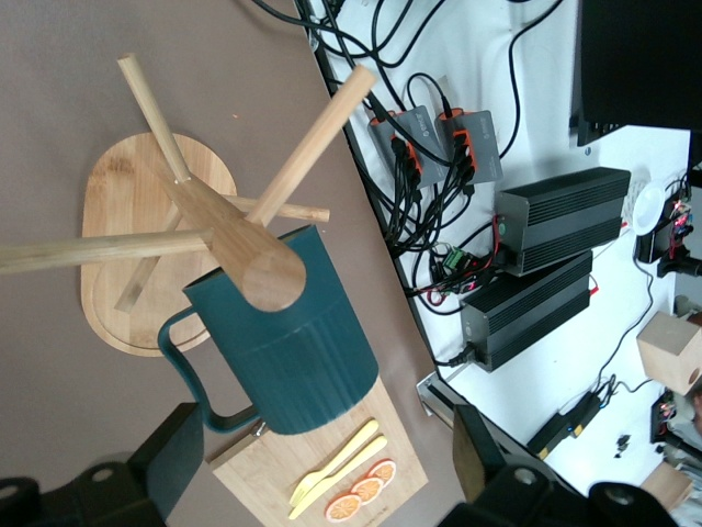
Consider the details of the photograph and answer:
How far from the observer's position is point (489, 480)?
0.113 m

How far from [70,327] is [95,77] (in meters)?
0.220

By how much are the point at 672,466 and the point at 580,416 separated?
0.878 metres

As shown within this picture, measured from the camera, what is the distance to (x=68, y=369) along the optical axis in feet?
1.309

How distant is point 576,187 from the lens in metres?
0.618

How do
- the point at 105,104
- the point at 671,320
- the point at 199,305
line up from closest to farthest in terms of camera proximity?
the point at 199,305
the point at 105,104
the point at 671,320

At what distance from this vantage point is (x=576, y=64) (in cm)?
61.8

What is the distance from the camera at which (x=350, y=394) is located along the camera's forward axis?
0.738 feet

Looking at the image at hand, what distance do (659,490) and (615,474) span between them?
1.080ft

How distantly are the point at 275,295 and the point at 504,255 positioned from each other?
541mm

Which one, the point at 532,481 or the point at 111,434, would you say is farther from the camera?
the point at 111,434

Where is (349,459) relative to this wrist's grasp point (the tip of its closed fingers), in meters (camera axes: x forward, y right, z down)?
(0.446, 0.003, 0.213)

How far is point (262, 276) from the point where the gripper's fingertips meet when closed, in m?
0.065

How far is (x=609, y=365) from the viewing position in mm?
1012

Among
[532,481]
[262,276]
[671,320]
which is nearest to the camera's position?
[532,481]

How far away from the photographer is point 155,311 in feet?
1.353

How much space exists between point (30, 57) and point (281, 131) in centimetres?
20.2

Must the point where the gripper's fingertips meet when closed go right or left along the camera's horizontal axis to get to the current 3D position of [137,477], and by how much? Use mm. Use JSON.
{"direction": "left", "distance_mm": 47}

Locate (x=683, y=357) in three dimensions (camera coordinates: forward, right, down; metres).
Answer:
(0.984, 0.770, 0.208)

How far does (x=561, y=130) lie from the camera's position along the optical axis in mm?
649

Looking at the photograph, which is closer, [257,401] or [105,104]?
[257,401]

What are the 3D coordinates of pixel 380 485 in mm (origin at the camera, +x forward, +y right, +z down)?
(662, 40, 340)

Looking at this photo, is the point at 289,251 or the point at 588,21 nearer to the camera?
the point at 289,251

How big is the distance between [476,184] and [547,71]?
0.623ft

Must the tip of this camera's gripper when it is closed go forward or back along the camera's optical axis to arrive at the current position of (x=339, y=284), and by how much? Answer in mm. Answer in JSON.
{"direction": "forward", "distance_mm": 64}

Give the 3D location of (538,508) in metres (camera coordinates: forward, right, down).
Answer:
(0.094, 0.041, 0.054)

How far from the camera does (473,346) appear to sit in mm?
676
